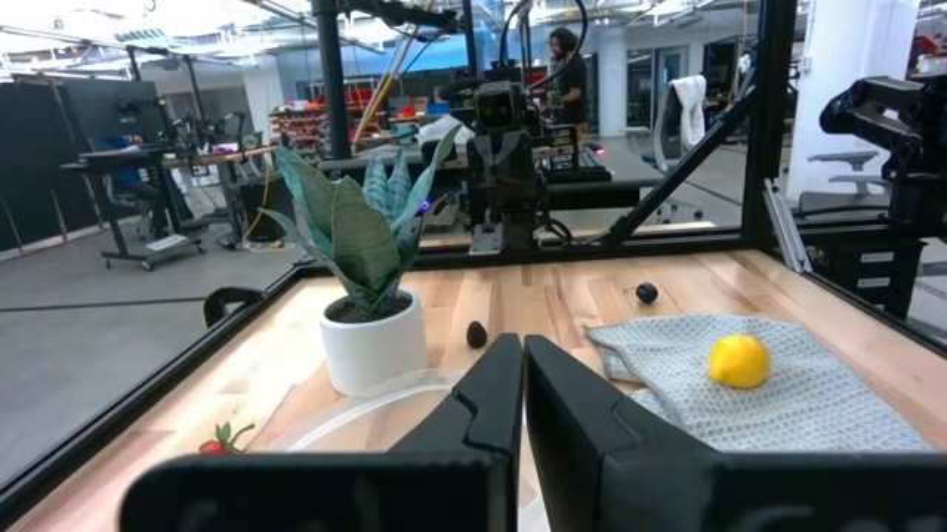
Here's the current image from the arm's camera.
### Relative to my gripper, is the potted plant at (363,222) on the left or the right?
left

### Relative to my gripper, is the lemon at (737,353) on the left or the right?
right

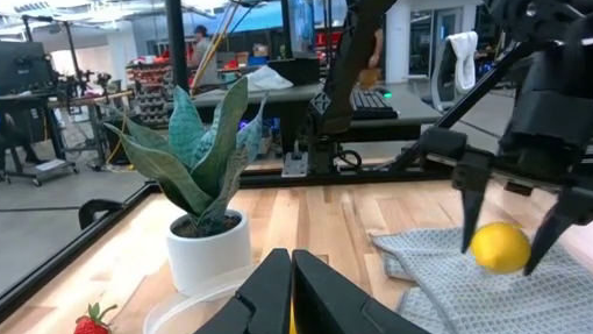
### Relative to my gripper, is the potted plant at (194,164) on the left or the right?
left

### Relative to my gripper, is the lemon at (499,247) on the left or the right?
right

